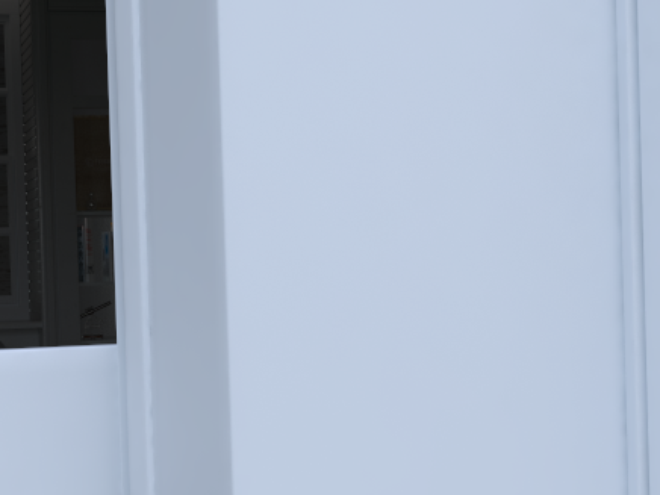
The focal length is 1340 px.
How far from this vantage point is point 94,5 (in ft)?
19.0

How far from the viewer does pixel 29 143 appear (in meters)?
5.86

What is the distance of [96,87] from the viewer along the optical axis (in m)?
8.01

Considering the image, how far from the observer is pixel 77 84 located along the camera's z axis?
8.56 metres

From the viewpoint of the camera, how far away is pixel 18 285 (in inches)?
235

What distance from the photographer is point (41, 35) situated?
570 cm

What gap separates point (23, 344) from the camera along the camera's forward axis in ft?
19.2

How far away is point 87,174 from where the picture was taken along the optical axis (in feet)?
19.4

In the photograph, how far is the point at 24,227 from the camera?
600cm
